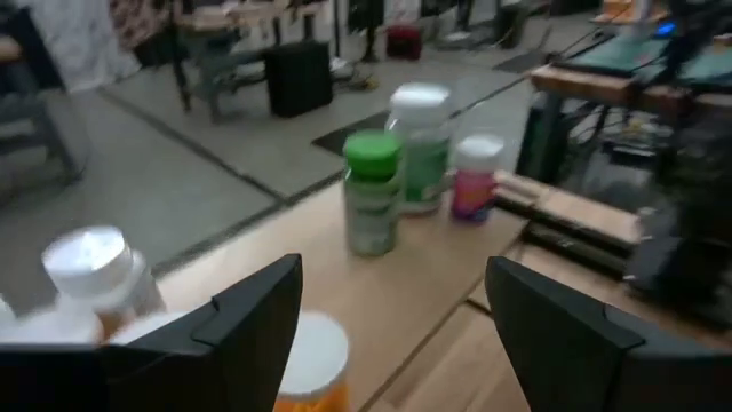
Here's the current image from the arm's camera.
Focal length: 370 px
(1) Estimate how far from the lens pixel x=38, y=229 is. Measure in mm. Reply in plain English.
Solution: Pixel x=38, y=229 has a depth from the camera of 1939 mm.
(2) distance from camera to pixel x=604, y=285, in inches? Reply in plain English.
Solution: In camera coordinates, pixel x=604, y=285 has a depth of 19.3 in.
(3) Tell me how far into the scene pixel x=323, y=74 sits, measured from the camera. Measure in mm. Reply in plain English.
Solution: The camera is separated from pixel x=323, y=74 by 3183 mm.
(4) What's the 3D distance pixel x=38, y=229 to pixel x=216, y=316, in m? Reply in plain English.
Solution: Pixel x=38, y=229 and pixel x=216, y=316 are 2.543 m apart.
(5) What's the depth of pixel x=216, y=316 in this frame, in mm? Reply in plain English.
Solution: The camera sees pixel x=216, y=316 at a depth of 66 mm.
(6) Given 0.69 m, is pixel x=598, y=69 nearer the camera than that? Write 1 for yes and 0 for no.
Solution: 0
